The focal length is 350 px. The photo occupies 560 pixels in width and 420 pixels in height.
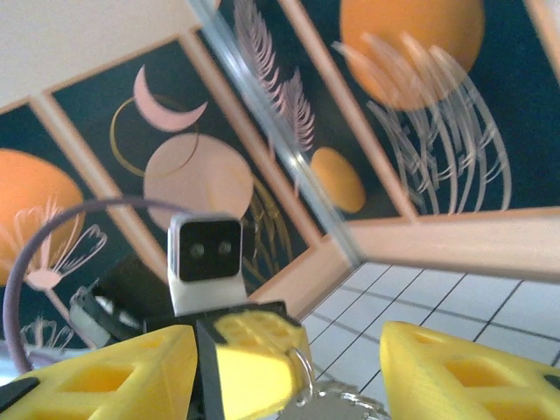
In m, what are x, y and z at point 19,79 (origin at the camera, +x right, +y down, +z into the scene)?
(-0.519, -0.268, 0.684)

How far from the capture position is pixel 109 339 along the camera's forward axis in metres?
0.26

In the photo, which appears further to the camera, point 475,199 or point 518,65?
point 475,199

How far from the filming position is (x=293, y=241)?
0.90m

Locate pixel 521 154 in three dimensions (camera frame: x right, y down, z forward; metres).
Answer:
(0.323, -0.079, 0.456)

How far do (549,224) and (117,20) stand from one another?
2.978 feet

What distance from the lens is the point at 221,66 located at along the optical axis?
85.2 centimetres

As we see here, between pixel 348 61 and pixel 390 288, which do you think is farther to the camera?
pixel 390 288

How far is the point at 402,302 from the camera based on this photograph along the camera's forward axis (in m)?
0.66

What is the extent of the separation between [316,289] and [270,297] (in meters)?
0.13

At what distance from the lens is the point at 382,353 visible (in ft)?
0.30

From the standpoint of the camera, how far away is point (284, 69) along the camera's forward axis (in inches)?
29.42

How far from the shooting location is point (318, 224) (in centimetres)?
93.1

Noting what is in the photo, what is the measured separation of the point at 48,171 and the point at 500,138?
804mm

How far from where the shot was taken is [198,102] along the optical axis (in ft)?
2.71

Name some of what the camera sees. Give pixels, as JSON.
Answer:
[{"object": "ring", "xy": [308, 380]}]

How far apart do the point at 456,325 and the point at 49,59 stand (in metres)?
0.91

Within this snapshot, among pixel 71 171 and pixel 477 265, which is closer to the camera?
pixel 477 265
